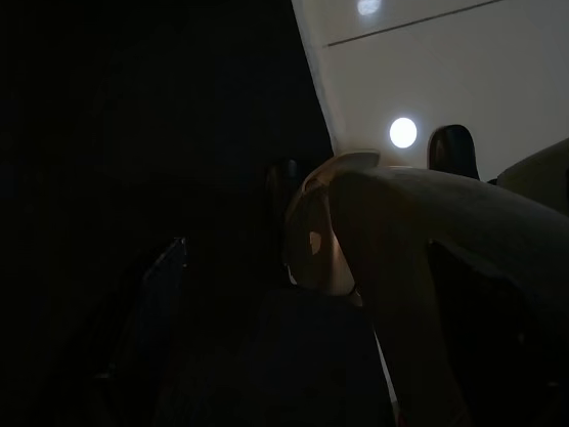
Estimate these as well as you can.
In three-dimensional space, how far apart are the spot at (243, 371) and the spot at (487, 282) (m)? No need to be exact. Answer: 0.58m
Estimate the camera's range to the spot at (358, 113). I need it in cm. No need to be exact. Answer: 61cm
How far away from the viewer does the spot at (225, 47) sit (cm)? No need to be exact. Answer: 56cm
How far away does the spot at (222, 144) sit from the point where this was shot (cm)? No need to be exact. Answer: 58cm
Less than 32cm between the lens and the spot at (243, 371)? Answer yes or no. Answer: No
